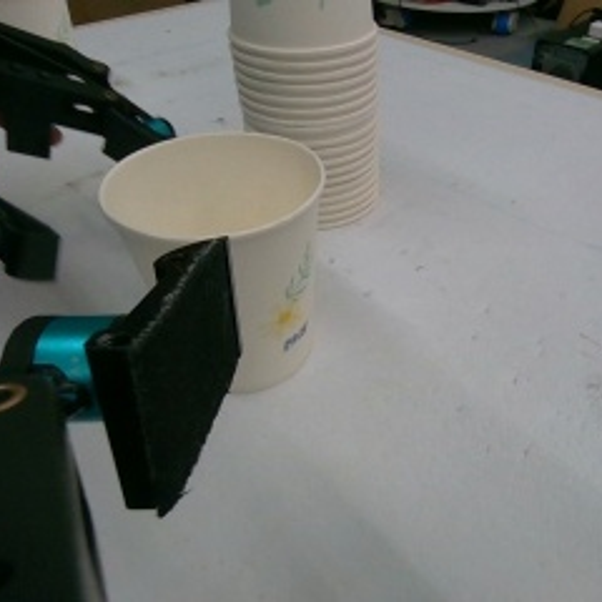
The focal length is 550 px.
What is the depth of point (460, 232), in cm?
29.9
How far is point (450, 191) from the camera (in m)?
0.33
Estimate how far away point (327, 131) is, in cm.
26.6
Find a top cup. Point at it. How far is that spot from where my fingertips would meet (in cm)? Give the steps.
Where the fingertips would meet: at (423, 332), depth ≈ 11.2 cm
Top cup: at (319, 26), depth ≈ 23.7 cm
Ahead = object depth - fingertip depth = 23.7 - 11.2 = 12.5 cm
Right of the fingertips ≈ -3.5 cm
Down from the fingertips ≈ -12.6 cm
Distance = sqrt(ahead^2 + right^2 + down^2) = sqrt(12.5^2 + (-3.5)^2 + (-12.6)^2) = 18.1 cm
